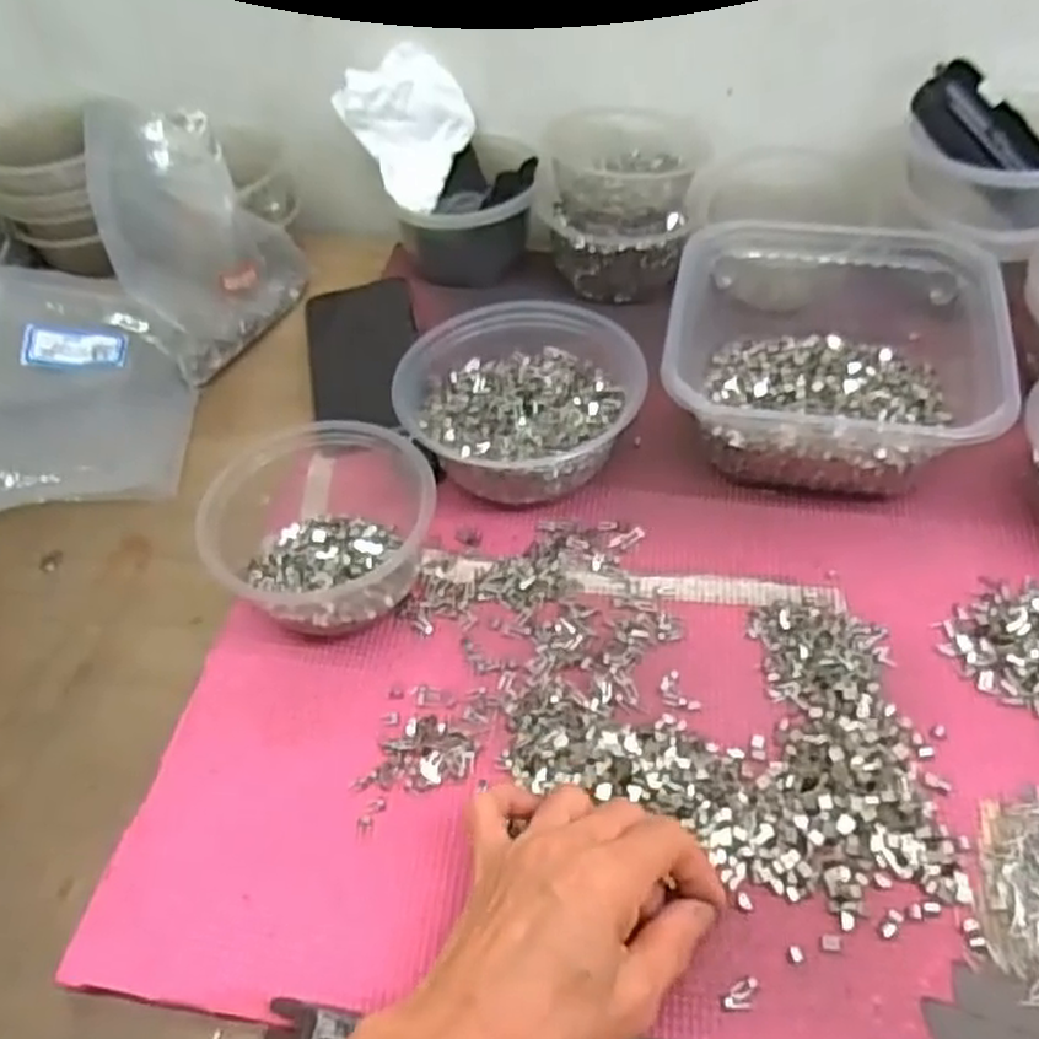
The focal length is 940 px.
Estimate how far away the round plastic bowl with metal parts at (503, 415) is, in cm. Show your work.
Opposite edges: (391, 396), (646, 396)
Physical size ≈ 14.5 cm
Size in pixels = 646 − 391 = 255 px
Distance from the camera = focal length × physical size / size in pixels = 940 × 14.5 / 255 = 53.5 cm
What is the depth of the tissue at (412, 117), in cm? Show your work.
Opposite edges: (346, 70), (434, 209)
Physical size ≈ 11.5 cm
Size in pixels = √((434 − 346)² + (209 − 70)²) = 165 px
Distance from the camera = focal length × physical size / size in pixels = 940 × 11.5 / 165 = 65.5 cm
